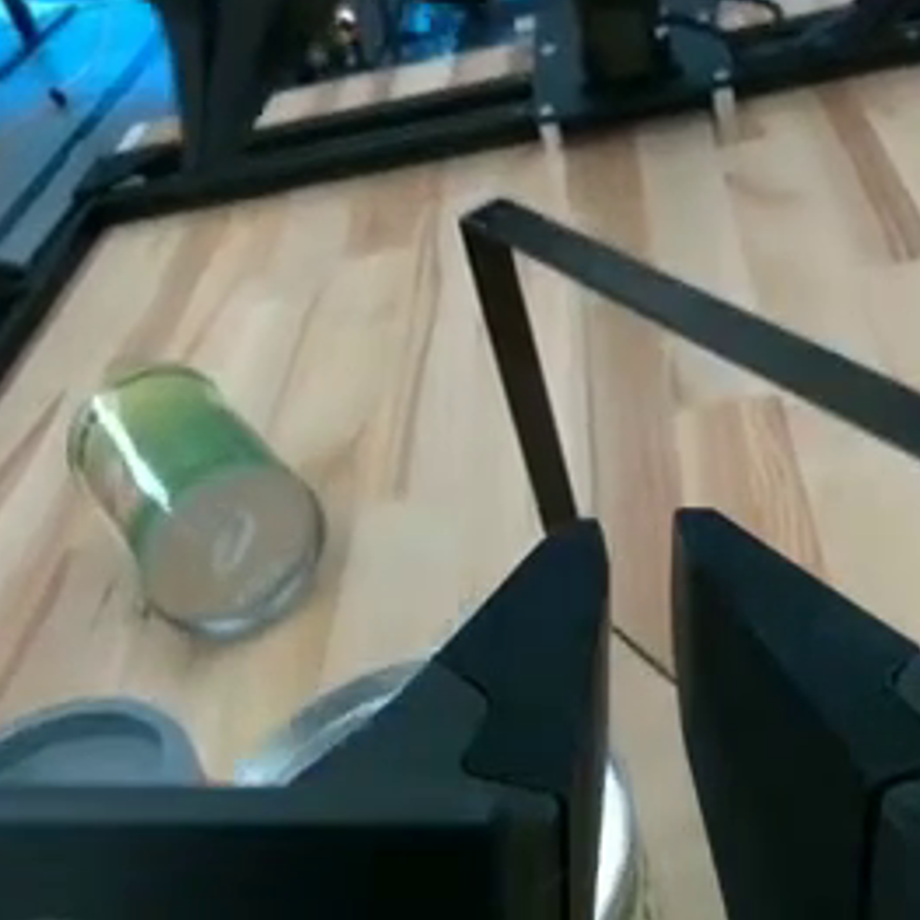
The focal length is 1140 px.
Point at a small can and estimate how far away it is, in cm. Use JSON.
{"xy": [208, 505], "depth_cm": 40.8}
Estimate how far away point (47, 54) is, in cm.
449.3
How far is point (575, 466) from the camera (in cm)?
45.7
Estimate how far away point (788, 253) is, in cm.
55.1
